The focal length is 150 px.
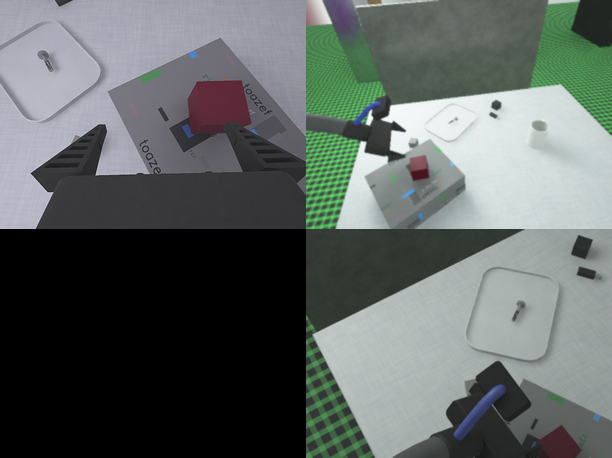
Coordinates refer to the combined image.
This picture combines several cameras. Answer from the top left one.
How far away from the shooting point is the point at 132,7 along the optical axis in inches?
14.85

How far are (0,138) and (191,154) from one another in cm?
33.7

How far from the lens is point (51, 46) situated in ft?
1.108

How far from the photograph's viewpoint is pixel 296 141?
195mm

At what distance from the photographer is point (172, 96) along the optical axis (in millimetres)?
214

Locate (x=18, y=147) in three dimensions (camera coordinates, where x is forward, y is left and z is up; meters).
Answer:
(0.274, 0.239, -0.059)

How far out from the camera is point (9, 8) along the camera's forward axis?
37.6cm

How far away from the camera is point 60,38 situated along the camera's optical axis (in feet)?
1.129

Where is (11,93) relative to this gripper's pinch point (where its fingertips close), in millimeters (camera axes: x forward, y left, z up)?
(177, 288, 52)

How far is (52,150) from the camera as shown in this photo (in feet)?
0.895

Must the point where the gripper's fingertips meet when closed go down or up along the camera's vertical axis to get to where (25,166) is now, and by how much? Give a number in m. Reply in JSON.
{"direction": "down", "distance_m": 0.079}

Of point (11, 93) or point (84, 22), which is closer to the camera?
point (11, 93)

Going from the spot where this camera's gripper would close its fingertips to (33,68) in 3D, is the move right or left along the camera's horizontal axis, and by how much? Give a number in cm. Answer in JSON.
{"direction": "left", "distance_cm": 25.9}

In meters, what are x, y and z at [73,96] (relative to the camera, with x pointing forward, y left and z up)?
(0.301, 0.155, 0.036)

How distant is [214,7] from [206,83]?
1.066 feet

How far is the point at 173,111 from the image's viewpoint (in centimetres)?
20.8

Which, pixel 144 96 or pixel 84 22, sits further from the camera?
pixel 84 22

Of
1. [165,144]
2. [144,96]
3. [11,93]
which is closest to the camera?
[165,144]

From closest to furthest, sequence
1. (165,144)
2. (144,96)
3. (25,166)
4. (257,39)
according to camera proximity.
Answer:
(165,144)
(144,96)
(25,166)
(257,39)

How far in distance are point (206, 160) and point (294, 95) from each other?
26.2 cm

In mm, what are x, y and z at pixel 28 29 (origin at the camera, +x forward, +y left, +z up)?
(344, 277, 189)

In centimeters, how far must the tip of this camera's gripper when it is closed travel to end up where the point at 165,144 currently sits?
7.4

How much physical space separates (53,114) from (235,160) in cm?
30.3

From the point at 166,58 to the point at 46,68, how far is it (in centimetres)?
25.2

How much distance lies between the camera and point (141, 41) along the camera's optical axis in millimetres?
346

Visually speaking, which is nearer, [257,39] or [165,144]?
[165,144]

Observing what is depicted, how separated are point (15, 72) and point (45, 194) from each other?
0.823 ft
